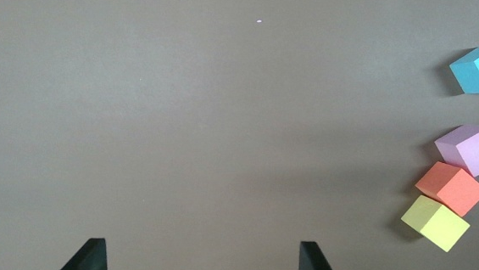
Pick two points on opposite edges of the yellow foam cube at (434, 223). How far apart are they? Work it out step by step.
True size ≈ 5.9 cm
Edges: (425, 236), (446, 207)
Size in pixels = √((446 − 425)² + (236 − 207)²) = 36 px
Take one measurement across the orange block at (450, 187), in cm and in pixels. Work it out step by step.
True size ≈ 6.4 cm
Edges: (439, 201), (466, 171)
Size in pixels = √((466 − 439)² + (201 − 171)²) = 40 px
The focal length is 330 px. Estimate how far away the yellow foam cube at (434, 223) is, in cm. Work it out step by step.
Depth = focal length × true size ÷ size in pixels = 330 × 5.9 ÷ 36 = 54.1 cm
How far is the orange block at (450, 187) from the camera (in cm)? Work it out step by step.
Depth = focal length × true size ÷ size in pixels = 330 × 6.4 ÷ 40 = 52.8 cm
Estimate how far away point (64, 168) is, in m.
0.620
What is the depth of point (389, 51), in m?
0.576
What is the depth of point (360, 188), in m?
0.604
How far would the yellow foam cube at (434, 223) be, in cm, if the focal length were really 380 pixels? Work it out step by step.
Depth = focal length × true size ÷ size in pixels = 380 × 5.9 ÷ 36 = 62.3 cm
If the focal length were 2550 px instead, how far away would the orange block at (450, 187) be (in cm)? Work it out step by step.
Depth = focal length × true size ÷ size in pixels = 2550 × 6.4 ÷ 40 = 408.0 cm
